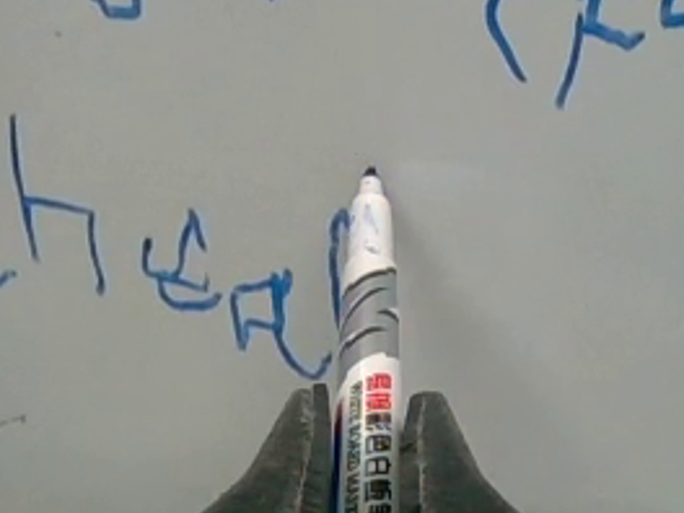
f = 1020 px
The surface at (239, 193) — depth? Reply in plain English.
It's roughly 22.1 centimeters from the lens.
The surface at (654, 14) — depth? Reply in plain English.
It's roughly 17.8 centimeters from the lens.
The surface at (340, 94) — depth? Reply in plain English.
It's roughly 20.5 centimeters from the lens.
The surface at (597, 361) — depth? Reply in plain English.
It's roughly 20.2 centimeters from the lens.
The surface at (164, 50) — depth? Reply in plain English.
It's roughly 21.7 centimeters from the lens.
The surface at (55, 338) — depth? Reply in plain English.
It's roughly 25.3 centimeters from the lens.
